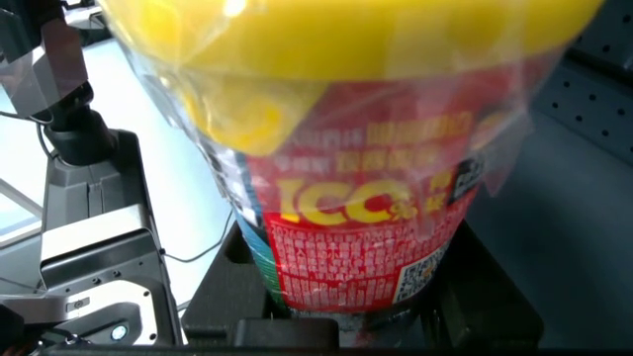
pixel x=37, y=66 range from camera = 42.7 cm
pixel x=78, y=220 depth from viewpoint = 48.9 cm
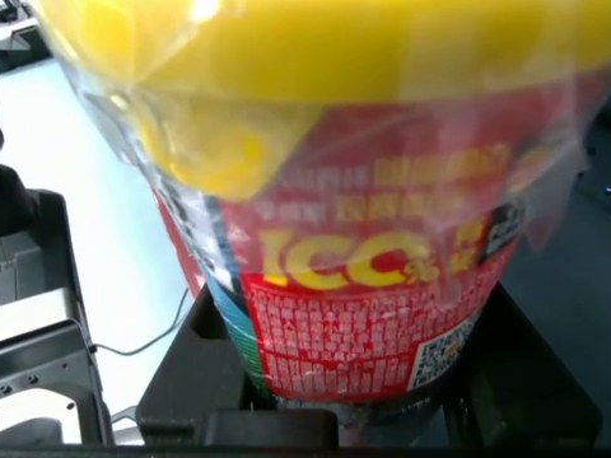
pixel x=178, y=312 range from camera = 125.4 cm
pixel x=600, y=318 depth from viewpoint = 30.8 cm
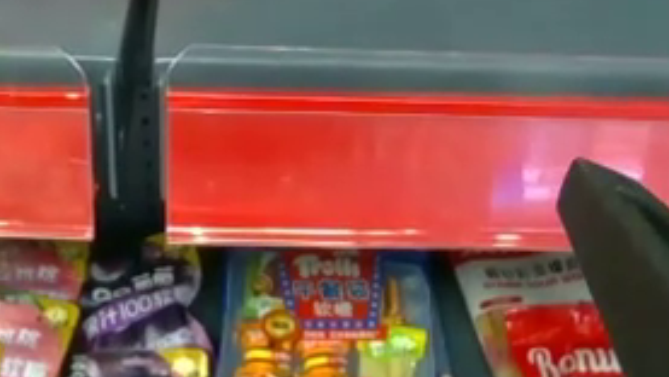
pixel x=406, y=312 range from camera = 63.7 cm
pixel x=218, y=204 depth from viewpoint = 22.9 cm
